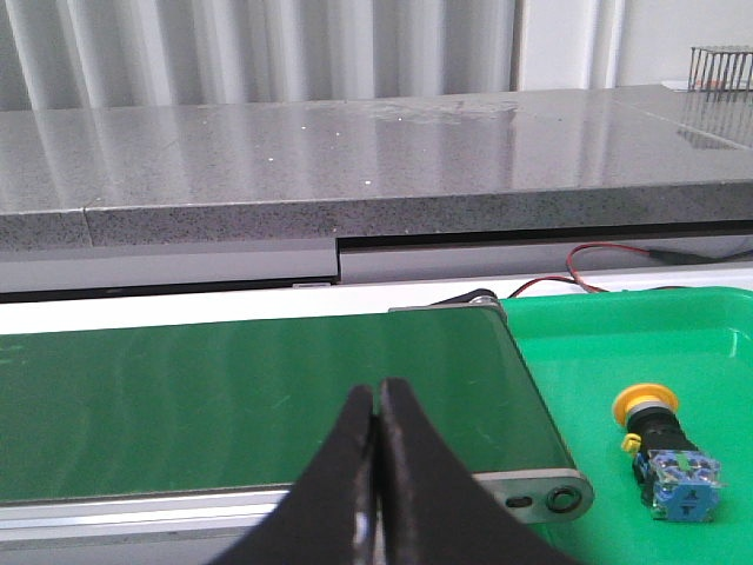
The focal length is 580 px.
Prompt: nearest to the jaws — the green tray at (x=659, y=341) or the button at (x=661, y=452)?
Response: button

Prompt: what correction lines the end effector up with the end bracket at (x=547, y=498)? horizontal and vertical
I need it in mm.
Response: 73 to the right and 113 down

Prompt: How far away along the pointing direction is the end bracket at (x=547, y=498) from the gripper fingertips? I need it in mm. Just the number.
Response: 107

